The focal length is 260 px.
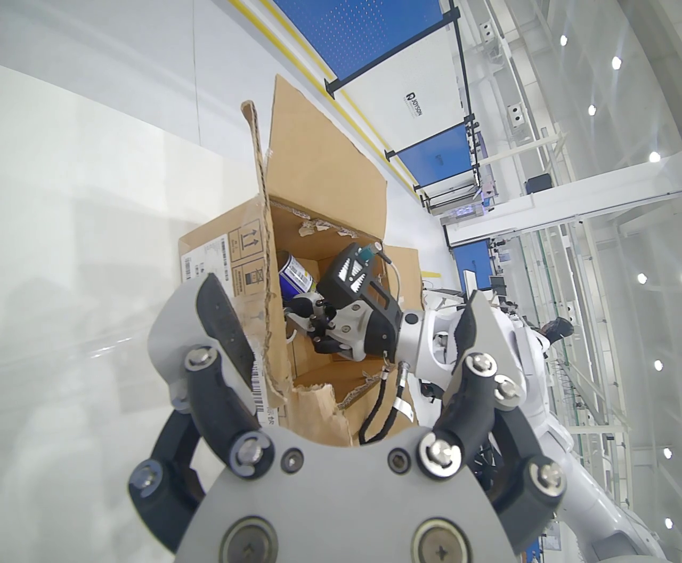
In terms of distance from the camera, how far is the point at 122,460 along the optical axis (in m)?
0.23

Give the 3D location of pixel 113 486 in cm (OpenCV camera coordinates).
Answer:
(-22.0, 19.2, 21.7)

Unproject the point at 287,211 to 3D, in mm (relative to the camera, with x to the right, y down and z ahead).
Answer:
(-67, -80, 290)

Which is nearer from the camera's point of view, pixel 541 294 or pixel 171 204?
pixel 171 204

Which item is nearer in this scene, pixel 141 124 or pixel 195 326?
pixel 195 326

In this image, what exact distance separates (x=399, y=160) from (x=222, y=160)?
3.85 meters

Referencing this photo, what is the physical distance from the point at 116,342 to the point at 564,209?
598.7 cm

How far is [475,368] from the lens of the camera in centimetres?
8.3

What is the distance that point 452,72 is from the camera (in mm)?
2241

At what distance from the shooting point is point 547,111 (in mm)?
4511

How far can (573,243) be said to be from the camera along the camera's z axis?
5000 mm

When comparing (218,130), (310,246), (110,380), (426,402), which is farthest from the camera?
(426,402)

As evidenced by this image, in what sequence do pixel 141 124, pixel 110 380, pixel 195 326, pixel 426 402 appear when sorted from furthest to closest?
pixel 426 402 → pixel 141 124 → pixel 110 380 → pixel 195 326

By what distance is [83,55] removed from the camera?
716 millimetres

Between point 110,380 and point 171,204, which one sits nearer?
point 110,380

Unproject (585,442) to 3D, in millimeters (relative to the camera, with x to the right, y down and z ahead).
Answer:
(5298, 3570, 5166)

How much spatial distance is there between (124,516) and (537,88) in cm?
696.3

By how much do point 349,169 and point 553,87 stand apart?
21.939ft

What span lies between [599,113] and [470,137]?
10.950ft

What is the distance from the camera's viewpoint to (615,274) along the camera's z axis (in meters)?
4.67

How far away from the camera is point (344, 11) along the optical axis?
1.65 metres

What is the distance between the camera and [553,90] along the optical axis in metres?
4.47

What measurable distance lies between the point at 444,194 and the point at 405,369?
17.147ft
